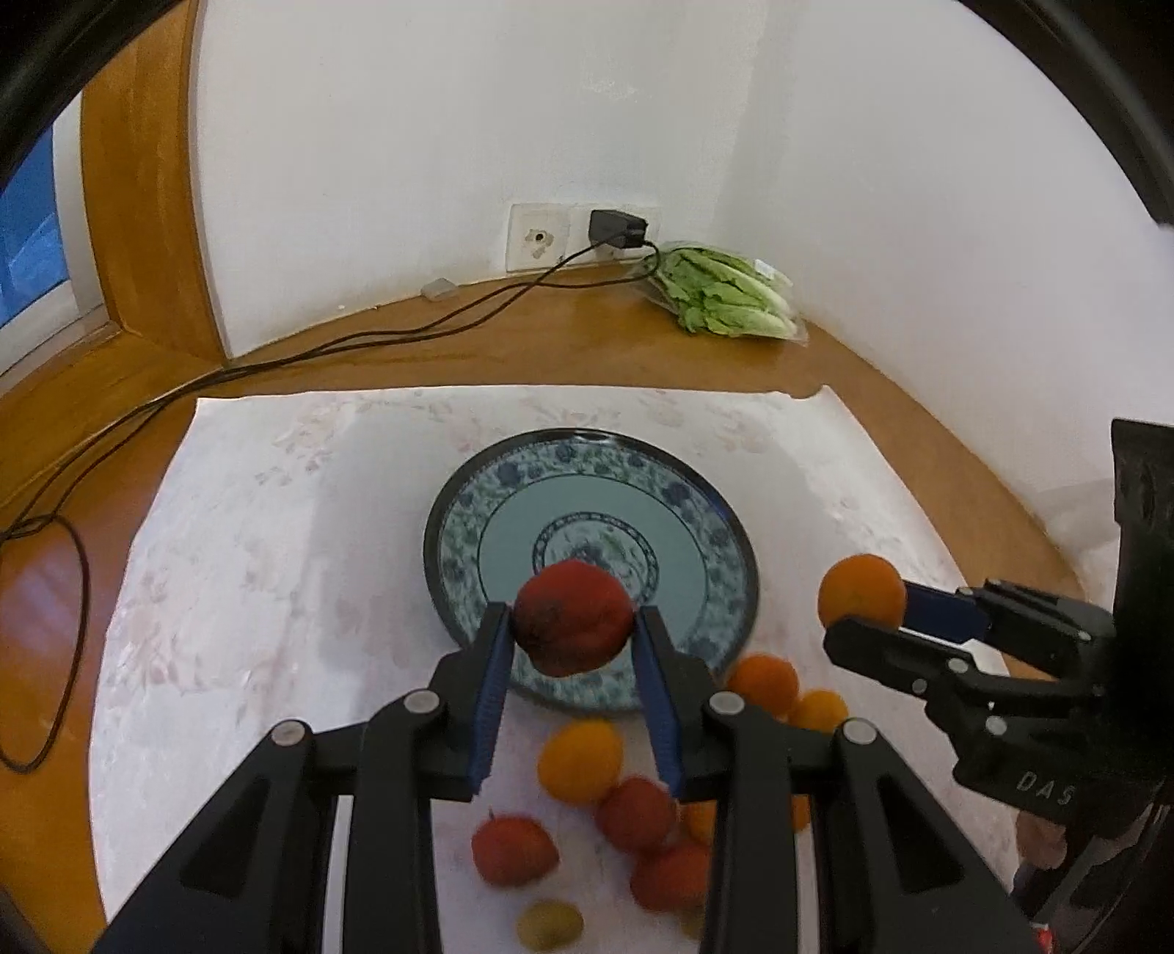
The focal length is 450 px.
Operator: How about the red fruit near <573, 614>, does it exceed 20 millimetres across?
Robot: Yes.
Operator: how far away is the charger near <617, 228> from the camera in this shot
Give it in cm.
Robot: About 47.6 centimetres.
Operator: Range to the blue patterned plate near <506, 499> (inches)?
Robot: That's 9.9 inches.
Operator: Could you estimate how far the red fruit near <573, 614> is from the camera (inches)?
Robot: Roughly 4.2 inches from the viewpoint.
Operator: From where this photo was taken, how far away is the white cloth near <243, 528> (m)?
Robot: Estimated at 0.212 metres.
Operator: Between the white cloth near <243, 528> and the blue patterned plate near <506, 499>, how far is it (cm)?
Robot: 16.0 centimetres
